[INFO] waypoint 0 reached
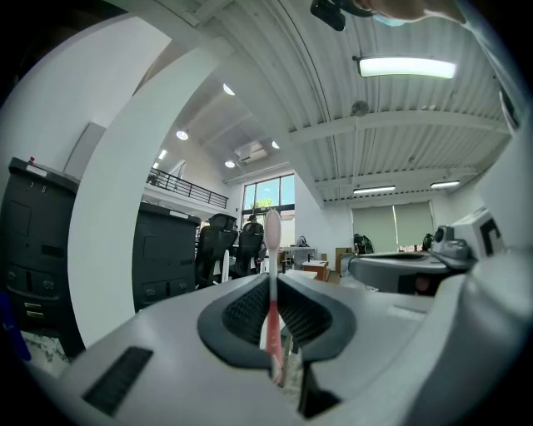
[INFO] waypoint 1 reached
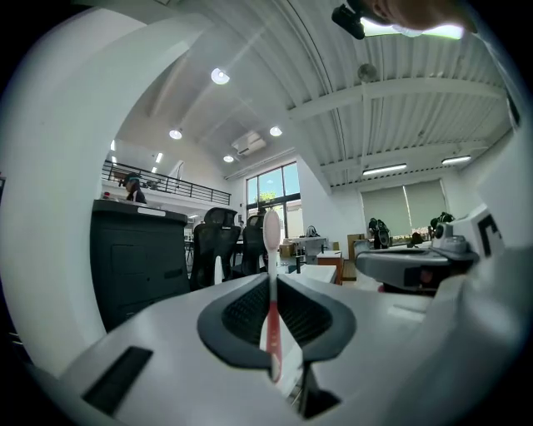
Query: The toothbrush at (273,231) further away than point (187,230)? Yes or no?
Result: no
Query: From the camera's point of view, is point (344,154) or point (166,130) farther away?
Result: point (166,130)
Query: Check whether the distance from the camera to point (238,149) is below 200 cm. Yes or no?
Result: no
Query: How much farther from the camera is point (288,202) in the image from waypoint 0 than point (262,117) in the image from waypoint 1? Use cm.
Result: 178 cm
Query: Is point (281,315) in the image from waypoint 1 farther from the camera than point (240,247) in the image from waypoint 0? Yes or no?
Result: no
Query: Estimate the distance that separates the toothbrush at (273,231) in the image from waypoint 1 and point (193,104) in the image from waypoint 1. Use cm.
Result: 583 cm
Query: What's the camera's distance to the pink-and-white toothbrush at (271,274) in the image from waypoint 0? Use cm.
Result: 11 cm
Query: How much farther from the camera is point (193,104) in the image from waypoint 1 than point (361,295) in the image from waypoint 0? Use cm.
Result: 329 cm
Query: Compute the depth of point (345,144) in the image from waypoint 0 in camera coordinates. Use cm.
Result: 194 cm
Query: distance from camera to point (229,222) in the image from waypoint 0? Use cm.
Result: 134 cm
